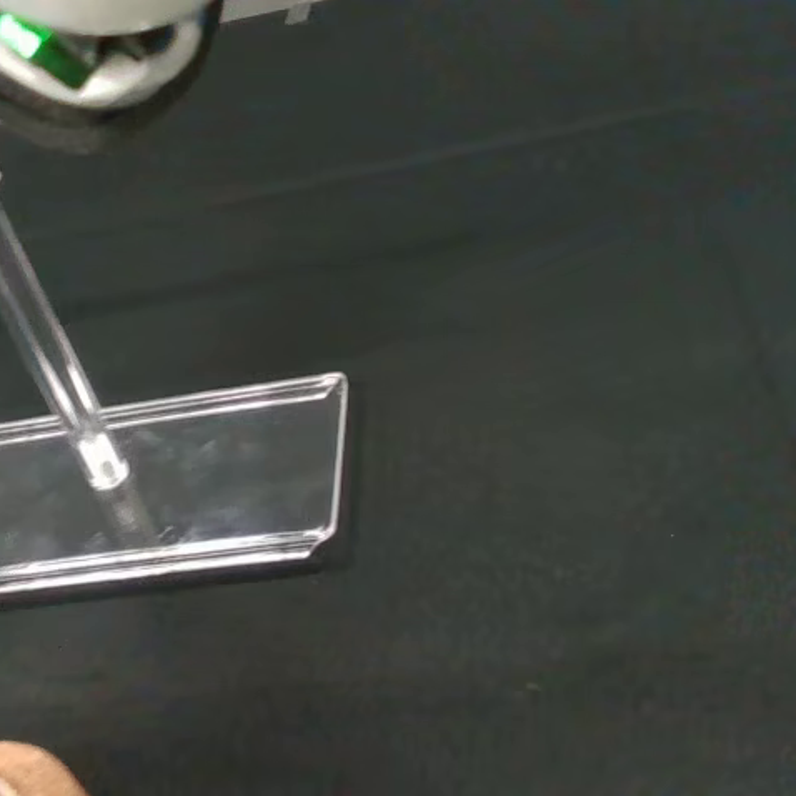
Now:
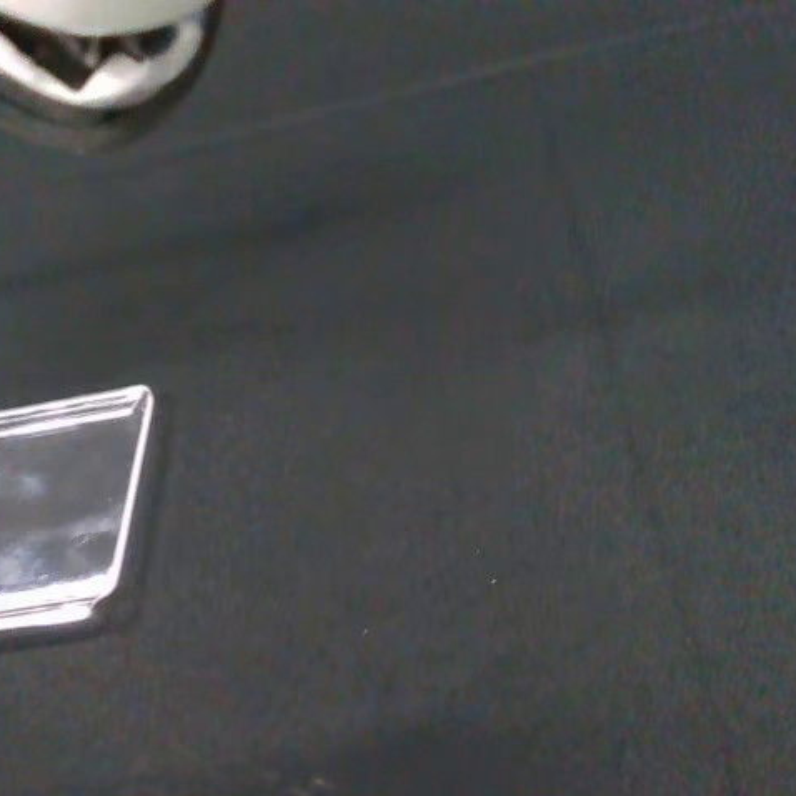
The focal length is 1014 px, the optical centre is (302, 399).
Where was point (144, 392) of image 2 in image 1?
[338, 378]
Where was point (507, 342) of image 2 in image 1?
[669, 343]
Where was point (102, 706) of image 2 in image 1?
[331, 625]
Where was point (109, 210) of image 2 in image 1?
[287, 228]
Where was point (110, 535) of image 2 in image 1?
[324, 491]
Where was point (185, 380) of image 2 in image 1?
[374, 370]
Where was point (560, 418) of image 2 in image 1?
[723, 406]
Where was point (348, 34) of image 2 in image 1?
[497, 78]
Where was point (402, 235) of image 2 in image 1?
[563, 252]
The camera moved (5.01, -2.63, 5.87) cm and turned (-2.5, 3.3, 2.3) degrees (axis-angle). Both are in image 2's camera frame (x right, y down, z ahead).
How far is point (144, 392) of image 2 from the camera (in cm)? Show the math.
Same point in image 1: (338, 378)
Lens distortion: small
Without the rotation = (338, 378) rotated by (2.5, -3.3, -2.3) degrees = (278, 333)
Parallax in x = 278 - 144 = 134 px
Pixels from centre = 278 - 302 = -24 px
Depth = (focal length × move right - pixels from centre × move ahead) / parallax = (1014 × 5.01 - (-24) × 5.87) / 134 = (5080.14 - (-140.88)) / 134 = 5221.02 / 134 = 39.0 cm
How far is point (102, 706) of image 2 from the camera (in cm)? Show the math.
Same point in image 1: (331, 625)
Lens distortion: small
Without the rotation = (331, 625) rotated by (2.5, -3.3, -2.3) degrees = (281, 579)
Parallax in x = 281 - 102 = 179 px
Pixels from centre = 281 - 302 = -21 px
Depth = (focal length × move right - pixels from centre × move ahead) / parallax = (1014 × 5.01 - (-21) × 5.87) / 179 = (5080.14 - (-123.27)) / 179 = 5203.41 / 179 = 29.1 cm
